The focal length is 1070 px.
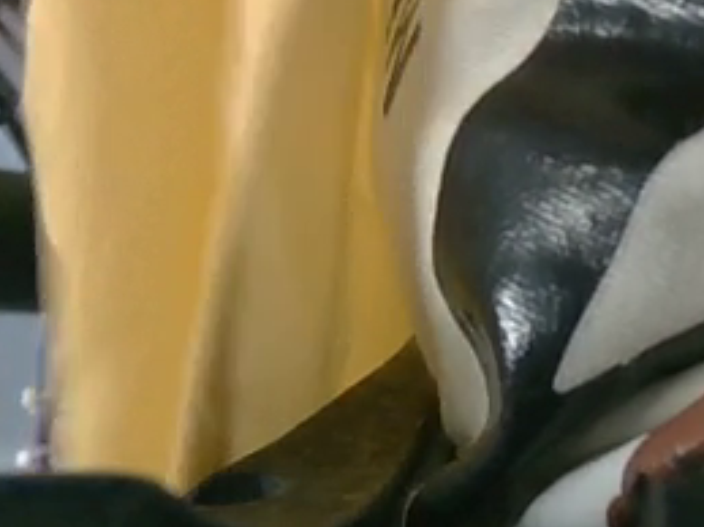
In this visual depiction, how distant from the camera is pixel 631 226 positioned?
78 millimetres

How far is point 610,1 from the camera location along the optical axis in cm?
8.4

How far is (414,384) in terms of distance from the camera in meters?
0.103

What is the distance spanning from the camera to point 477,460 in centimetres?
8.2

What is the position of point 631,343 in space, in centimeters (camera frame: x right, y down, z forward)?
(2.1, 0.6, 7.9)

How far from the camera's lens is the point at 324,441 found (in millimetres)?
90

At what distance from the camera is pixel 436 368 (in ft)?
0.342

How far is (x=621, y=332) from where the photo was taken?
0.079 m

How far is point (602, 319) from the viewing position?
0.080m

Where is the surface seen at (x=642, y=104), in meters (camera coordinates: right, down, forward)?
(0.022, -0.012, 0.079)

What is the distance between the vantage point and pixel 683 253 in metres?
0.076

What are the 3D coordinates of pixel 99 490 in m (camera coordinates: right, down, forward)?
(-0.008, 0.007, 0.037)
